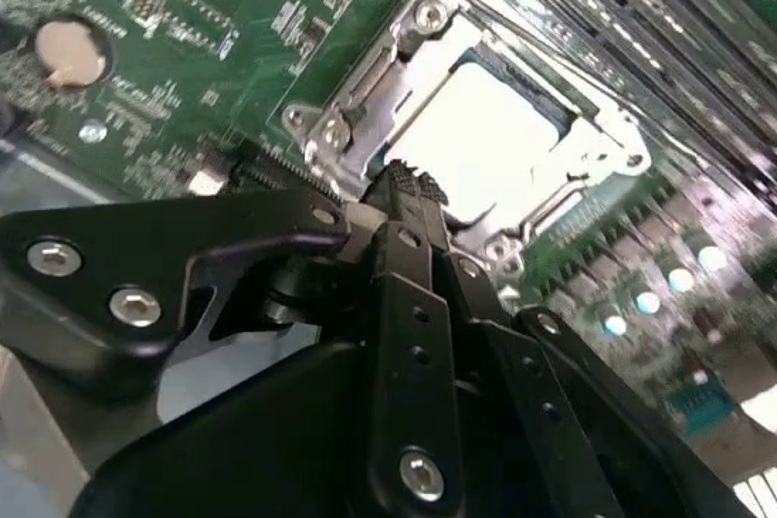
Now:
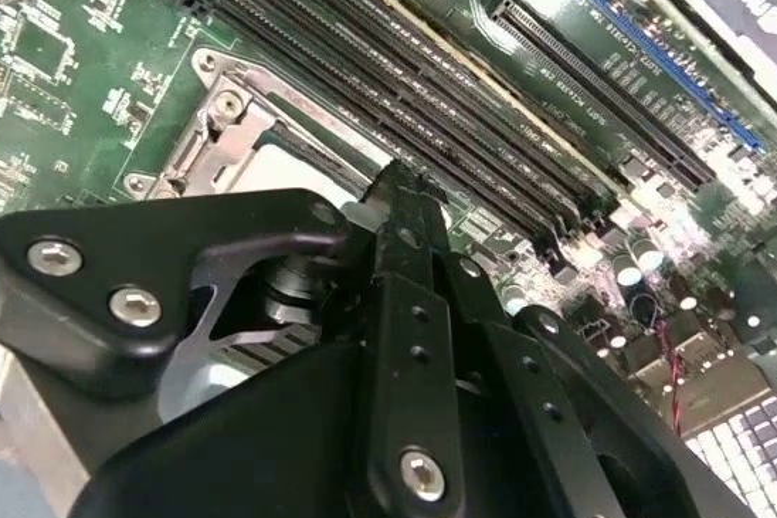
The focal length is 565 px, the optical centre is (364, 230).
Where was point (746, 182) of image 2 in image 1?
out of view
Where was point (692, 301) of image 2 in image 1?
out of view
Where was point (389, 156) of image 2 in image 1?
[594, 81]
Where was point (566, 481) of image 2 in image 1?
on the gripper
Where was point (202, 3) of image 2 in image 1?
out of view
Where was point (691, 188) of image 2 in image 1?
out of view
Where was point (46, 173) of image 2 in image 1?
[191, 107]
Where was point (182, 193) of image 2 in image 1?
[353, 126]
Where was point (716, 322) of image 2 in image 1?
out of view
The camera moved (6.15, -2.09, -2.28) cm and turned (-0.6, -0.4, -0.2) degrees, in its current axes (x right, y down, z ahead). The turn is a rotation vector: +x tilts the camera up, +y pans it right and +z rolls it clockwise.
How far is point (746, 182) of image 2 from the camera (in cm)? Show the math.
In image 1: out of view, so can't triangulate
Depth ≈ 18.5 cm
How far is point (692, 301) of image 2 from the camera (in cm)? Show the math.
In image 1: out of view, so can't triangulate
Depth ≈ 20.0 cm
